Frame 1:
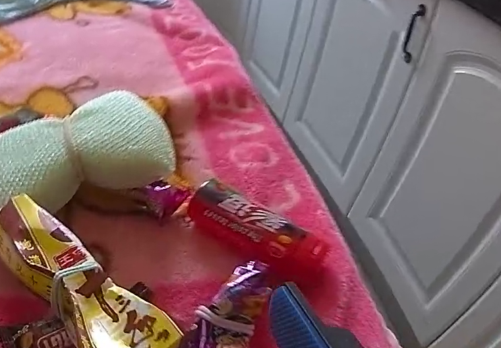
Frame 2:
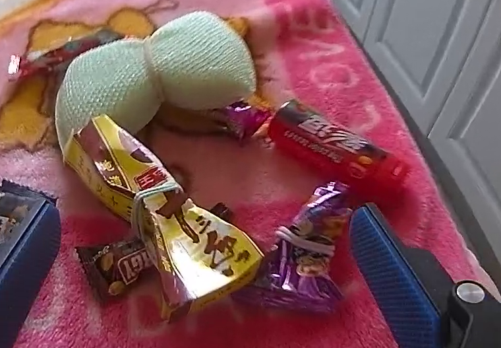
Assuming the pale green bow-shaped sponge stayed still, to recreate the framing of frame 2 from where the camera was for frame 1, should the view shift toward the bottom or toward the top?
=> toward the bottom
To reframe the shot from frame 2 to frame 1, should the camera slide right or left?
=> right
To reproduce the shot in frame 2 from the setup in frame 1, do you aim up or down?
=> down
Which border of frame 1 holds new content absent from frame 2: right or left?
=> right
